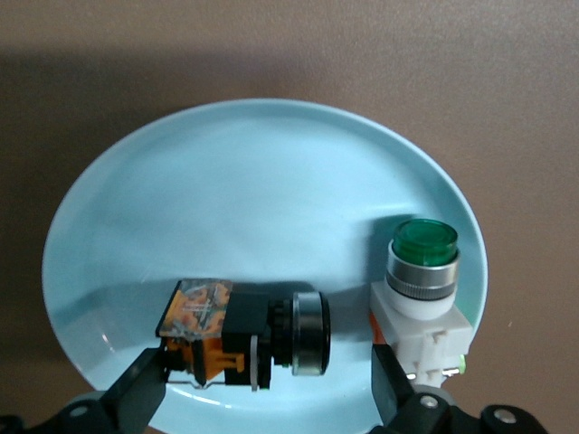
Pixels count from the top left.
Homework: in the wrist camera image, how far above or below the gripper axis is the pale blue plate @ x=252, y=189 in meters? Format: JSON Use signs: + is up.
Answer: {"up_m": 0.077}
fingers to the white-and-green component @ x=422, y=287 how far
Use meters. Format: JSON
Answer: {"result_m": 0.076}
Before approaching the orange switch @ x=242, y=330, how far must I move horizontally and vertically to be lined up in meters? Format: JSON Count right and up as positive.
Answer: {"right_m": -0.009, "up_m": 0.023}
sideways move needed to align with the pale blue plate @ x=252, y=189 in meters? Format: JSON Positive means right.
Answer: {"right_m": -0.005}
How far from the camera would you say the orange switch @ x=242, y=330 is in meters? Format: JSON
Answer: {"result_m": 0.133}
